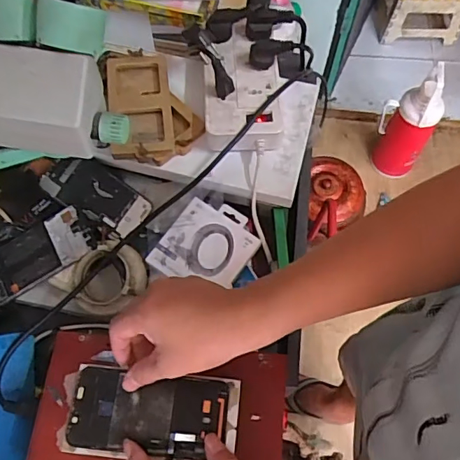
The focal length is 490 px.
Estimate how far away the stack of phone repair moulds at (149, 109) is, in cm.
65.6
